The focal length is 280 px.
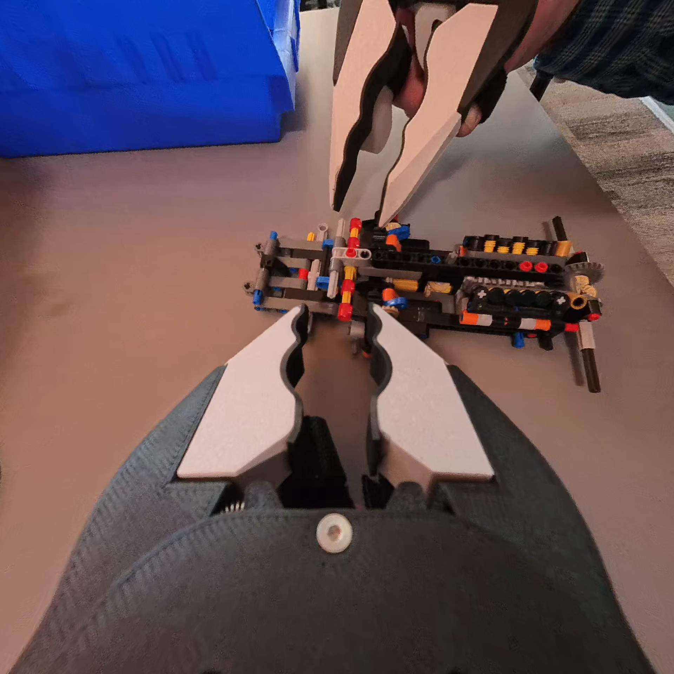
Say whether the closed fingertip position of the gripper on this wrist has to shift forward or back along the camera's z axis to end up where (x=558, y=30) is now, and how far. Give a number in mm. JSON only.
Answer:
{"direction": "forward", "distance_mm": 25}

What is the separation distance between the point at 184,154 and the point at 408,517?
0.323 meters

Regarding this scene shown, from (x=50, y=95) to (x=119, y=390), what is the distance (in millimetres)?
236

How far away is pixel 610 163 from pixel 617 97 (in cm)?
52.5

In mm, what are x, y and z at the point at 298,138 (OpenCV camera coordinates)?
(-35, -183, 260)

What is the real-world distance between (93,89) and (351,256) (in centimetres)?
24.2

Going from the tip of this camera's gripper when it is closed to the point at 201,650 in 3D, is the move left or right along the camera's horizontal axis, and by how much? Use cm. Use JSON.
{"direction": "left", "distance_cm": 1.8}

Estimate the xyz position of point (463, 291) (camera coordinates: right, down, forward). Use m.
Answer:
(0.076, -0.027, 0.169)

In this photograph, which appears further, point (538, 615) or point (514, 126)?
point (514, 126)

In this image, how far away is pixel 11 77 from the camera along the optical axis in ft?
0.665

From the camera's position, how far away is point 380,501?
0.471ft

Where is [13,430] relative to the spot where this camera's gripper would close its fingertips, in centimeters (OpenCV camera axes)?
(-18.9, 7.0, 1.3)

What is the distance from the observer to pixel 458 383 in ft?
0.283

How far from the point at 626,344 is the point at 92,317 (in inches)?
13.52

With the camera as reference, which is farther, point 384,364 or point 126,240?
point 126,240

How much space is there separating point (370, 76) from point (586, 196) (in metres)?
0.189

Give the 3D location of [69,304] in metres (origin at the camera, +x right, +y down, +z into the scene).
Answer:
(-0.187, -0.022, 0.198)

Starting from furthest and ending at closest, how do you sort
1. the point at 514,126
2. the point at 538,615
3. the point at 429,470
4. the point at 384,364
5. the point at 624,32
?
the point at 514,126 > the point at 624,32 > the point at 384,364 > the point at 429,470 > the point at 538,615

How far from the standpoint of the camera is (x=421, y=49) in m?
0.163

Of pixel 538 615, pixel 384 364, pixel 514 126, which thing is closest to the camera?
pixel 538 615

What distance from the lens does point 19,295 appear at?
0.202 m

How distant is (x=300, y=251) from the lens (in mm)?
190

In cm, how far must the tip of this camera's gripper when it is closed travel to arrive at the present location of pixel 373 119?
12.8

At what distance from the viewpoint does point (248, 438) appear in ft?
0.229

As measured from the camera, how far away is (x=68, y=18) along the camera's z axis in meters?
0.174

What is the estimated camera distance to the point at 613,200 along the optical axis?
1.183 metres

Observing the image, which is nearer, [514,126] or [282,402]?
[282,402]
